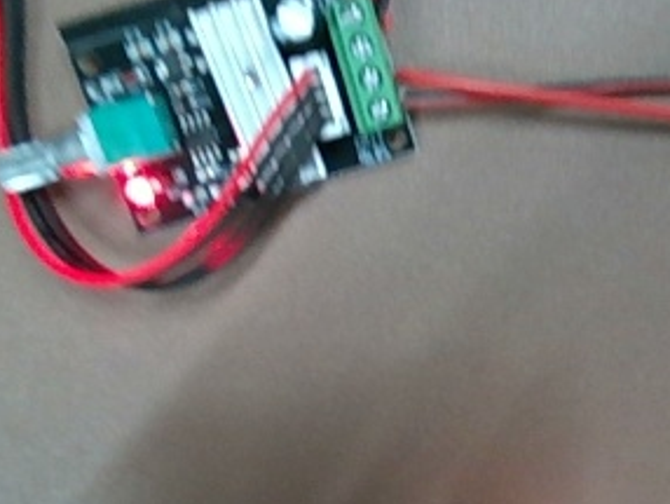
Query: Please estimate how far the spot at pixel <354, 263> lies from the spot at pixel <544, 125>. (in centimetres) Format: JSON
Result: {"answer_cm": 4.2}
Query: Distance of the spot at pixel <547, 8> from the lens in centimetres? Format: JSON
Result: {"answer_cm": 16.1}
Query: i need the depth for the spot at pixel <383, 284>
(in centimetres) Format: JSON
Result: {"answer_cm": 16.2}
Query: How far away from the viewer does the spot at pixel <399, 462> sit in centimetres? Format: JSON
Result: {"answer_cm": 16.3}
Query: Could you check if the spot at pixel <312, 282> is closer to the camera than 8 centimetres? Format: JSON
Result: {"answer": false}
